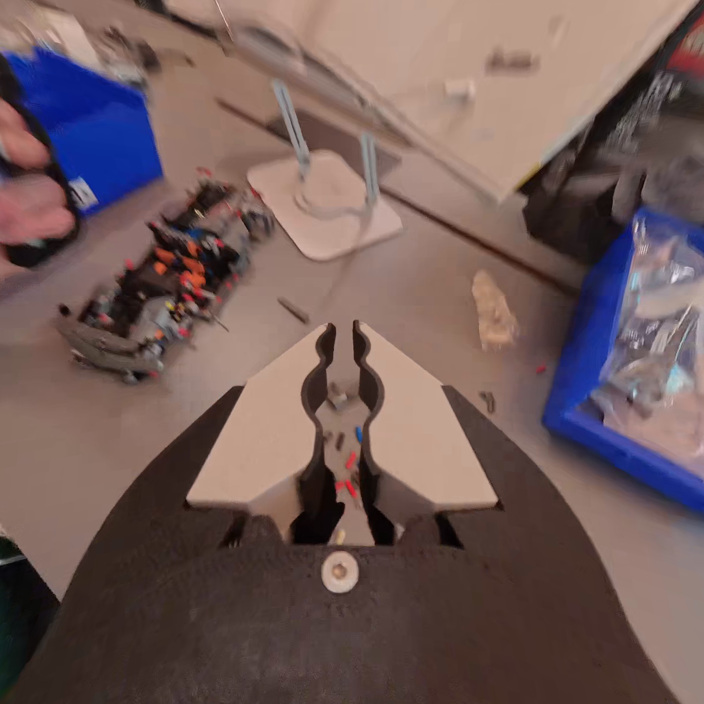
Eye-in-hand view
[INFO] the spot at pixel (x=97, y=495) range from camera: 10.2in
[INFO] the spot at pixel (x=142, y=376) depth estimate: 12.4in
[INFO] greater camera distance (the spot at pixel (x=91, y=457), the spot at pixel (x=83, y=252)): the spot at pixel (x=83, y=252)
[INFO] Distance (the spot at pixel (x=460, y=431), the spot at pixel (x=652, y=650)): 13.6in
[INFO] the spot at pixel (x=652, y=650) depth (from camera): 9.9in
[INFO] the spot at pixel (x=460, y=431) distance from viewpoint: 3.2in
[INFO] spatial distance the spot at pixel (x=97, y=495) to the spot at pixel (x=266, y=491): 11.5in
